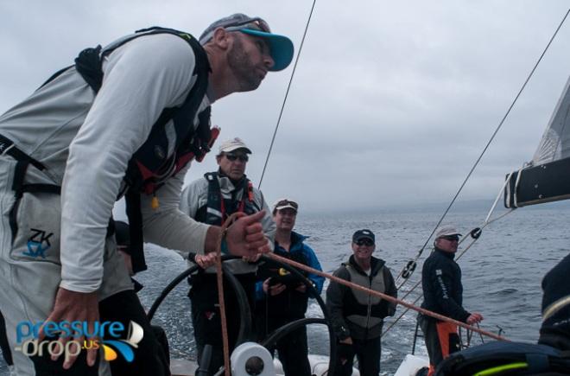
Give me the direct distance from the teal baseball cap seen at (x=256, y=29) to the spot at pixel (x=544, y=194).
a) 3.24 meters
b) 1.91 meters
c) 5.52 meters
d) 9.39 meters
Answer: b
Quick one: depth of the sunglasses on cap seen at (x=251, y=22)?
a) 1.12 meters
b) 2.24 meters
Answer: b
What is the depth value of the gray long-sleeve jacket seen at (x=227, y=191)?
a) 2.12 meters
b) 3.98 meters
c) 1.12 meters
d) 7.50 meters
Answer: b
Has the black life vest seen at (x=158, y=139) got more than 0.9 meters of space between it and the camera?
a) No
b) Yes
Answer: b
